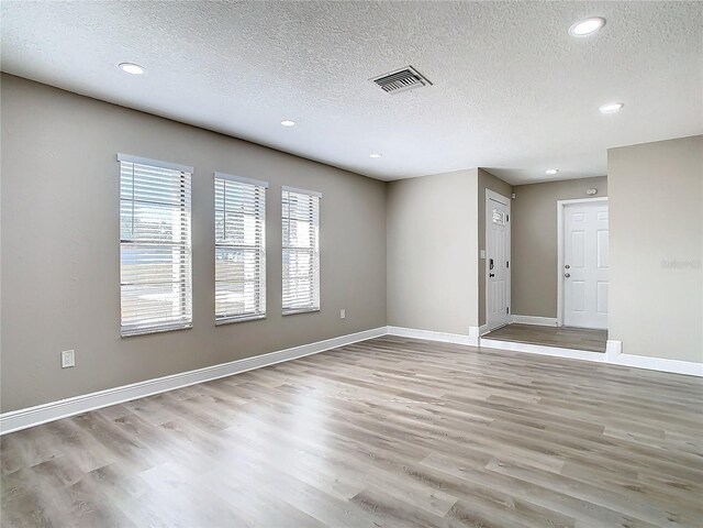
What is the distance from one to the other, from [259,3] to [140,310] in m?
2.75

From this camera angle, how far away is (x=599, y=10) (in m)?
2.11

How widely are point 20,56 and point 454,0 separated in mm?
2788

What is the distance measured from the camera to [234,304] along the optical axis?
437 centimetres

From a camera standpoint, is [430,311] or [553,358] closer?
[553,358]

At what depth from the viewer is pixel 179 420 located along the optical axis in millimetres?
3018

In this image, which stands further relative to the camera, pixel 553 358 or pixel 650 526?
pixel 553 358

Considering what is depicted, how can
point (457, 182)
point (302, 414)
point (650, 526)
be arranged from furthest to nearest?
point (457, 182) > point (302, 414) > point (650, 526)

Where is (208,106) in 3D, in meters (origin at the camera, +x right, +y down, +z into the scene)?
(-1.26, -1.39, 3.46)

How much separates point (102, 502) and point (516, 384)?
3.48 metres

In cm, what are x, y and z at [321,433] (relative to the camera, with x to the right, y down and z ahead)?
(-22, 121, 279)

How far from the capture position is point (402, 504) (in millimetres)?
1966

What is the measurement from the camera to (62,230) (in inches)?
123

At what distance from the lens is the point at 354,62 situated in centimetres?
269

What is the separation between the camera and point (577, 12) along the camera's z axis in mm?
2127

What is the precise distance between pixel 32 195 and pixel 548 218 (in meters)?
7.02

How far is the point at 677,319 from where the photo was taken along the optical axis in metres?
4.29

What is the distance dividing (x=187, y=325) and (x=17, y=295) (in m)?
1.37

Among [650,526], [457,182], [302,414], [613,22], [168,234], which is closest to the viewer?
[650,526]

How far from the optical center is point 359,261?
6141 mm

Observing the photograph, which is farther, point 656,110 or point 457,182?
point 457,182

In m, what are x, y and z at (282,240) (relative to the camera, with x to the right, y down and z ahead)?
(-0.86, -0.30, 4.91)

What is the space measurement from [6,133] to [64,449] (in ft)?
7.41
